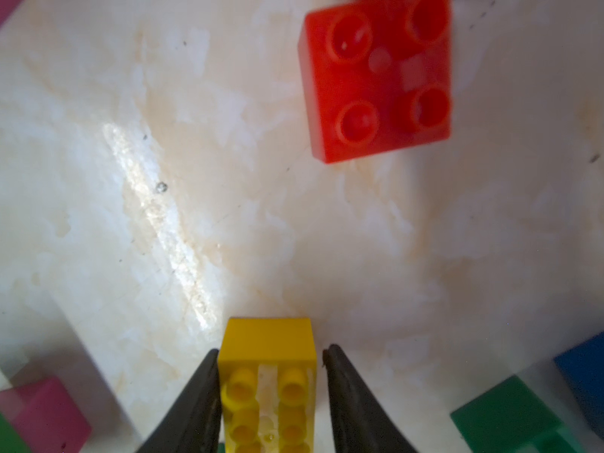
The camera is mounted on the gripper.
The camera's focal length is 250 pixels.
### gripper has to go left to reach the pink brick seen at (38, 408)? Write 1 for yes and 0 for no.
1

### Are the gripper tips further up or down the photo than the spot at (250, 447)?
Up.

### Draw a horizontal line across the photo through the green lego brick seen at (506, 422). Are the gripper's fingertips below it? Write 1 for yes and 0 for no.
0.

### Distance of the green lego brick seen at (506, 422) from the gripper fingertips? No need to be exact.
90 millimeters.

